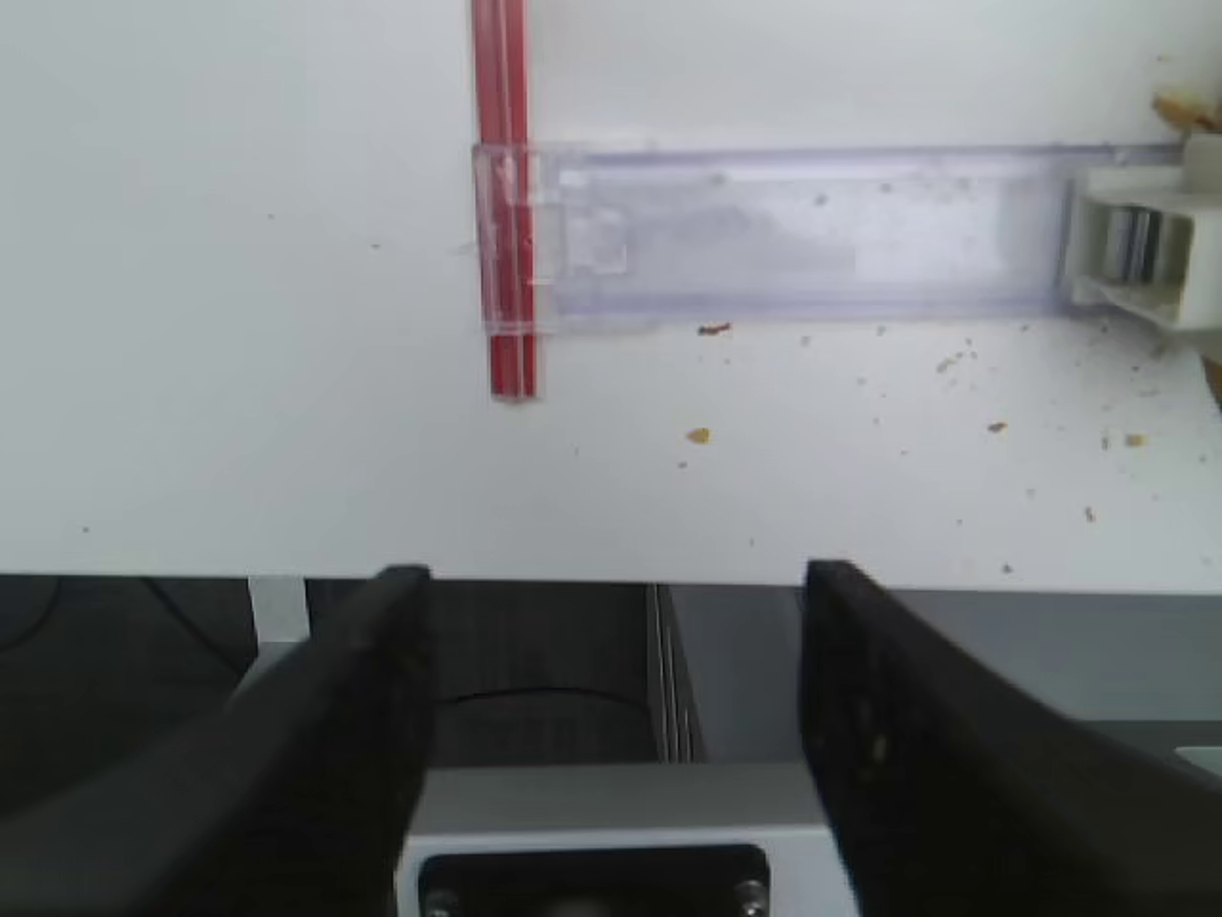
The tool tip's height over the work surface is 0.098 metres.
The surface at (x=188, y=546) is 0.000 metres above the work surface.
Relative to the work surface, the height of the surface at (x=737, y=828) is 0.025 metres.
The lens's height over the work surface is 0.203 metres.
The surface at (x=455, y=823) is 0.024 metres above the work surface.
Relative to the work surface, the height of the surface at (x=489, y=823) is 0.024 metres.
